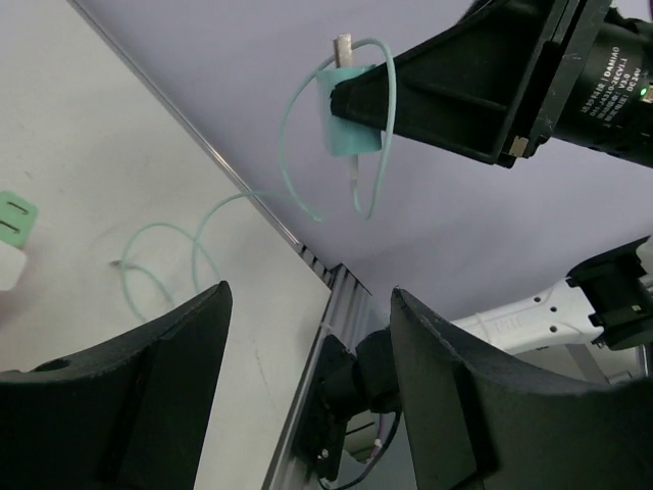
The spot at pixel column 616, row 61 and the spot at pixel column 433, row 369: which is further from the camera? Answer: the spot at pixel column 616, row 61
